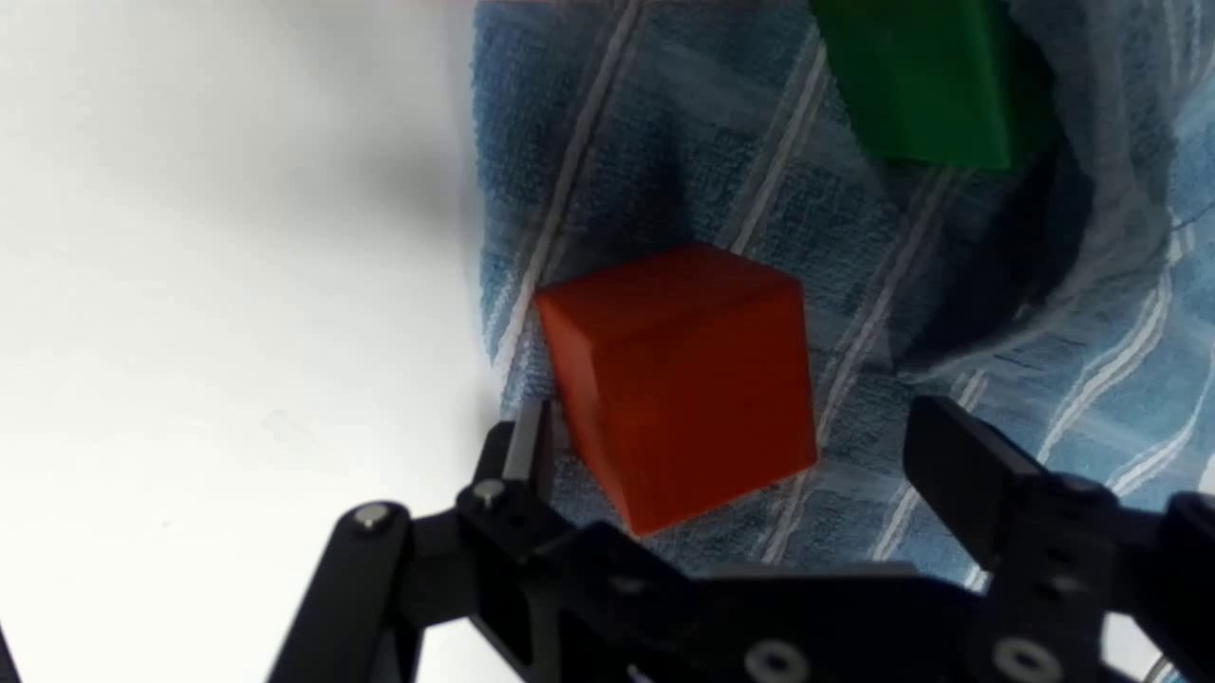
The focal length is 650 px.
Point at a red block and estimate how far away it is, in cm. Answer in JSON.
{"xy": [677, 328], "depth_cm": 13.5}
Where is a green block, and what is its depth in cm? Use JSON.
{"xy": [943, 74], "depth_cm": 14.6}
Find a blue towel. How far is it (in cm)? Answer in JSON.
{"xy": [1010, 287], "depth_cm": 22.1}
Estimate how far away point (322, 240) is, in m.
0.158
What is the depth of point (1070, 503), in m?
0.109
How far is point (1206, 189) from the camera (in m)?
0.220
